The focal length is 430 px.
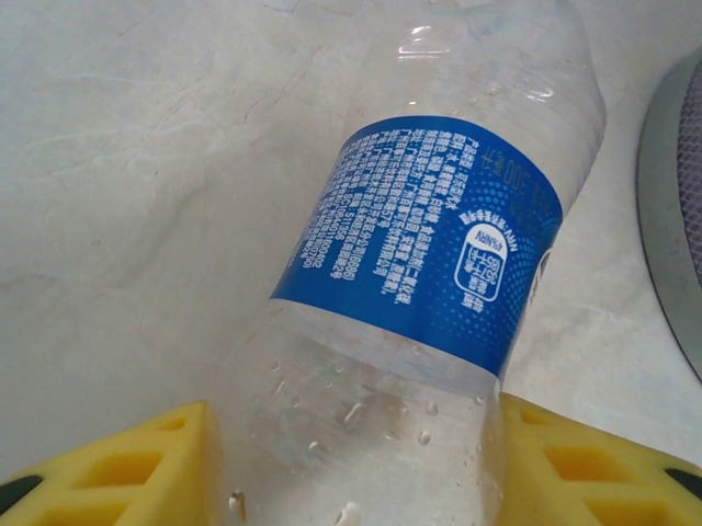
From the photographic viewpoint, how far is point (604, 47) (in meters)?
0.184

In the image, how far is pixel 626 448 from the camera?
6.5cm

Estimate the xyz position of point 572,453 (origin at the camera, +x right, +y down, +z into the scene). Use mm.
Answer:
(35, 29, 66)

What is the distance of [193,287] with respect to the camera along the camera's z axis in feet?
0.395

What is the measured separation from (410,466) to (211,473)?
0.034 metres

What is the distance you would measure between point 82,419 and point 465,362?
3.81 inches

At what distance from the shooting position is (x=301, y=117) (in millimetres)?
139

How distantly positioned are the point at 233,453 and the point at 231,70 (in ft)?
0.378

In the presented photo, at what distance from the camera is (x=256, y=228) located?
0.128 meters

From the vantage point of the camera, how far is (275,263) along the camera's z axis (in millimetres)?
128

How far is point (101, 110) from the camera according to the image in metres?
0.123

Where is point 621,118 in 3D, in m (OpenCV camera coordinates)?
(0.116, -0.061, 0.178)

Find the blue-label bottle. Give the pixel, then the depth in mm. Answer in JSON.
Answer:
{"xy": [439, 252], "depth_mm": 69}

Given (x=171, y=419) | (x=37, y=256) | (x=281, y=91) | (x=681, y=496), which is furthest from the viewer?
(x=281, y=91)

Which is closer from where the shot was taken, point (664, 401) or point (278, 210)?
point (278, 210)

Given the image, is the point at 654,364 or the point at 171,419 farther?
the point at 654,364

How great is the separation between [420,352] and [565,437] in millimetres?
29

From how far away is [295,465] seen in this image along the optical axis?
0.204 feet
